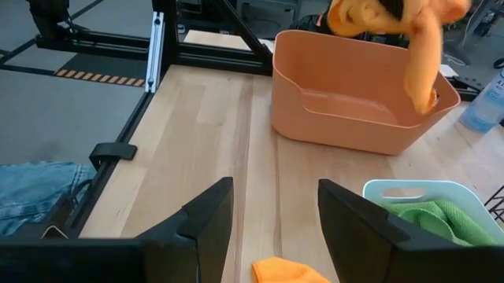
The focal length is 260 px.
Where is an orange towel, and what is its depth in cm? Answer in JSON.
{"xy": [277, 270], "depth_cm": 25.7}
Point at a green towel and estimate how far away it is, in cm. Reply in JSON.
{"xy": [433, 220], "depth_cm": 24.5}
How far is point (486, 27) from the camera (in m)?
3.12
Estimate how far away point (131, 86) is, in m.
1.71
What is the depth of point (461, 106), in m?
0.56
